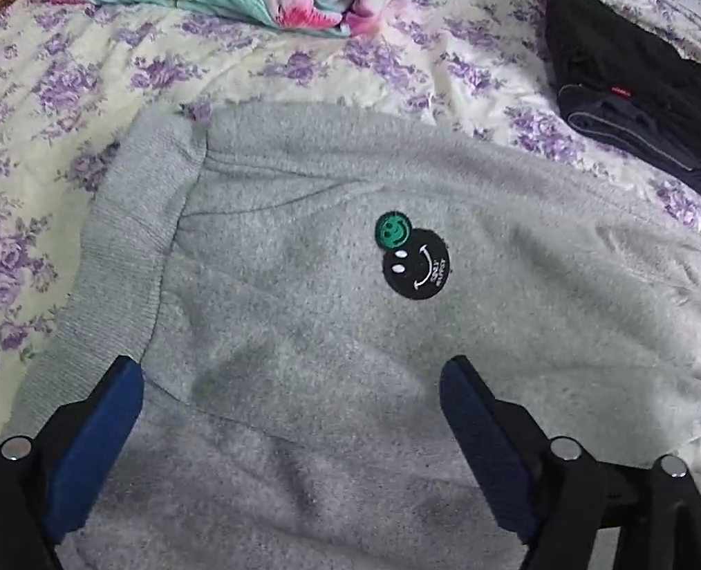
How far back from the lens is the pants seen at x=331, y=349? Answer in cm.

About 17.7 centimetres.

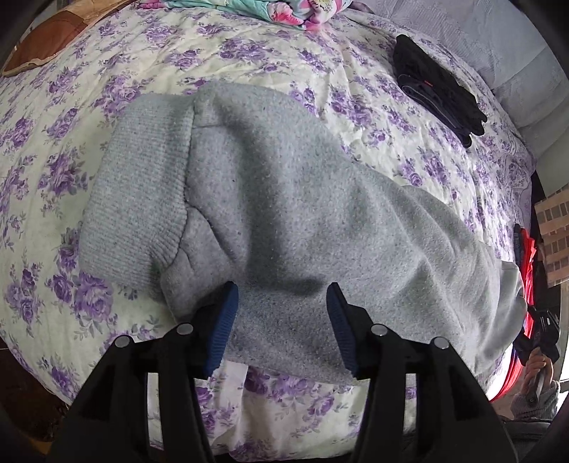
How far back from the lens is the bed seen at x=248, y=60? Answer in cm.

About 19.4 centimetres.

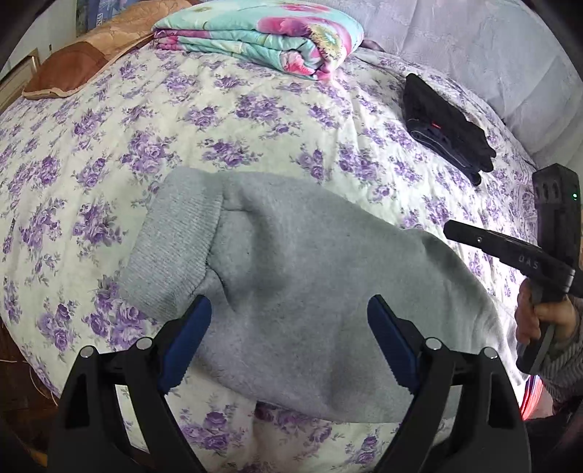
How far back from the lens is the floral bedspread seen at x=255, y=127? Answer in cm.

About 25.0 centimetres.

